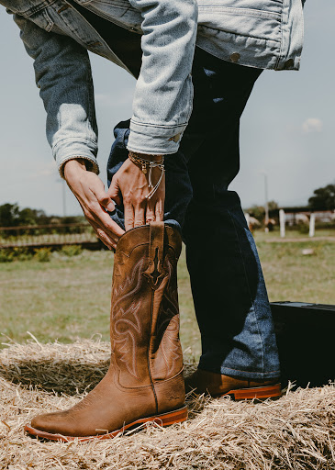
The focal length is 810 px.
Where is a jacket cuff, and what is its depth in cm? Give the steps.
Pixel: (154, 139)
Edge pixels: (128, 139), (181, 137)
Span in the image = √((181 - 128)² + (139 - 137)²) = 53 px
Real span ≈ 9.1 cm
Depth = focal length · real span / span in the image = 810 · 9.1 / 53 = 139.1 cm
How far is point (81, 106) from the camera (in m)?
1.560
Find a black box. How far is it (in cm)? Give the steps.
Pixel: (306, 341)
Edge pixels: (297, 302), (313, 386)
Span in the image = √((313 - 297)² + (386 - 302)²) = 86 px
Real span ≈ 19.4 cm
Depth = focal length · real span / span in the image = 810 · 19.4 / 86 = 182.7 cm
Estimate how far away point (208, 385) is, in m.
1.676
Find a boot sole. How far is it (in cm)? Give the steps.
Pixel: (131, 425)
Edge pixels: (32, 436), (186, 416)
Span in the image = √((186 - 32)² + (436 - 416)²) = 155 px
Real span ≈ 28.7 cm
Depth = focal length · real span / span in the image = 810 · 28.7 / 155 = 150.0 cm
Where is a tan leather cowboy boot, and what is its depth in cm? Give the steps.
Pixel: (133, 345)
Edge pixels: (106, 437), (170, 228)
Span in the image = √((170 - 106)² + (437 - 228)²) = 219 px
Real span ≈ 40.4 cm
Depth = focal length · real span / span in the image = 810 · 40.4 / 219 = 149.4 cm
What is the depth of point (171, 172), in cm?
149.4
